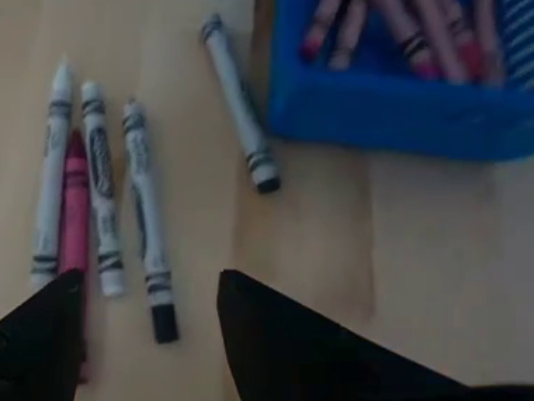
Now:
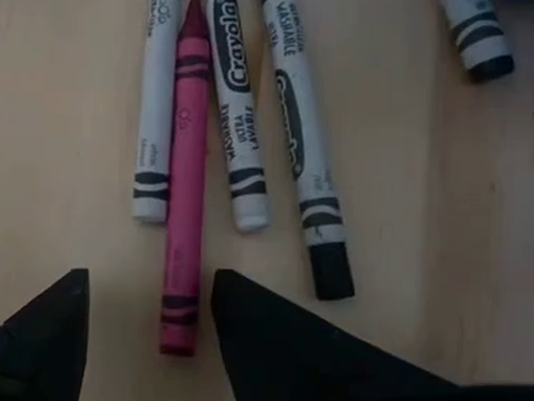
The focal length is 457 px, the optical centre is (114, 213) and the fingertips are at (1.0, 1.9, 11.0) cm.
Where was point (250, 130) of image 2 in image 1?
[112, 225]
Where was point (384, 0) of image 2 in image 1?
[205, 136]
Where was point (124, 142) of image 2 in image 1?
[23, 234]
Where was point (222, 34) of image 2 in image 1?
[95, 158]
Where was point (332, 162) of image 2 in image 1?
[166, 248]
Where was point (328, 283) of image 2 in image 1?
[162, 333]
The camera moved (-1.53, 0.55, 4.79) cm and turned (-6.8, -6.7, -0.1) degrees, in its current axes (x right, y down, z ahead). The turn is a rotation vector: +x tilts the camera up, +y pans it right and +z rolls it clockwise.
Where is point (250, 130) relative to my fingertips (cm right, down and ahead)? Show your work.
Same point in image 1: (112, 225)
Lens distortion: small
Corrected for the turn = (112, 225) rotated by (6.8, 6.7, 0.1) degrees = (166, 171)
Parallax in x = 166 - 250 = -84 px
Pixels from centre = 166 - 114 = 52 px
Depth = (focal length * move right - pixels from centre * move ahead) / parallax = (457 * (-1.53) - 52 * 4.79) / (-84) = (-699.21 - 249.08) / (-84) = -948.29 / (-84) = 11.3 cm
Right of the camera = (x - centre x) * depth / focal length = (250 - 114) * 11.3 / 457 = 3.4 cm
Down from the camera = (y - centre y) * depth / focal length = (130 - 213) * 11.3 / 457 = -2.1 cm
Offset = (right, down, depth) - fingertips = (3.4, -2.1, 11.3) - (1.0, 1.9, 11.0) = (2.4, -4.0, 0.3) cm
Between the fingers? no
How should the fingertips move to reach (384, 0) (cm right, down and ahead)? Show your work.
Same point in image 1: (205, 136)
Lens distortion: small
Corrected for the turn = (205, 136) rotated by (6.8, 6.7, 0.1) degrees = (266, 76)
Parallax in x = 266 - 384 = -118 px
Pixels from centre = 266 - 114 = 152 px
Depth = (focal length * move right - pixels from centre * move ahead) / parallax = (457 * (-1.53) - 152 * 4.79) / (-118) = (-699.21 - 728.08) / (-118) = -1427.29 / (-118) = 12.1 cm
Right of the camera = (x - centre x) * depth / focal length = (384 - 114) * 12.1 / 457 = 7.1 cm
Down from the camera = (y - centre y) * depth / focal length = (0 - 213) * 12.1 / 457 = -5.6 cm
Offset = (right, down, depth) - fingertips = (7.1, -5.6, 12.1) - (1.0, 1.9, 11.0) = (6.1, -7.5, 1.1) cm
Between the fingers? no
